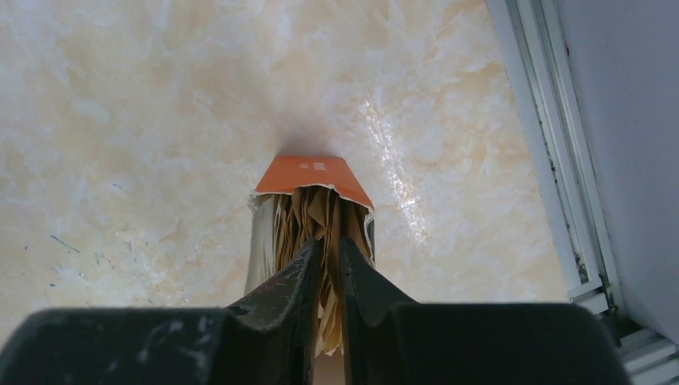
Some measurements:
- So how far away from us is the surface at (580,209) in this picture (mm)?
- approximately 332 mm
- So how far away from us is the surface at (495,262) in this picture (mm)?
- approximately 307 mm
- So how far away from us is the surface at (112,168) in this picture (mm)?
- approximately 261 mm
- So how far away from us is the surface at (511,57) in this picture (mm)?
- approximately 270 mm
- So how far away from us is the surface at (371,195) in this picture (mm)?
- approximately 282 mm
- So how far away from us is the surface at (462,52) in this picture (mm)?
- approximately 260 mm
